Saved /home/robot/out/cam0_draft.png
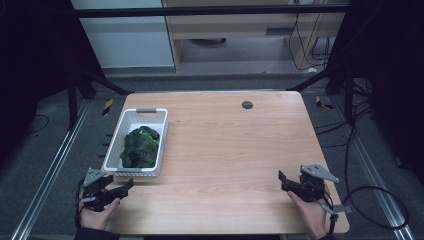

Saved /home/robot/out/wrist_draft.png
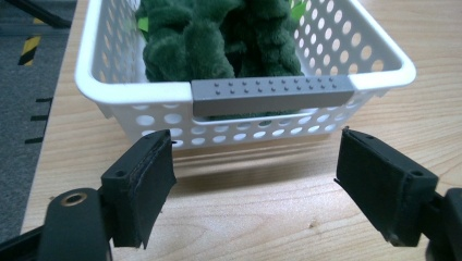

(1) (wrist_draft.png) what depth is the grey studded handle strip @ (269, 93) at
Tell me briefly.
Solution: About 0.107 m.
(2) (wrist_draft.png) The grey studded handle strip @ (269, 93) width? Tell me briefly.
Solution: Looks like 0.017 m.
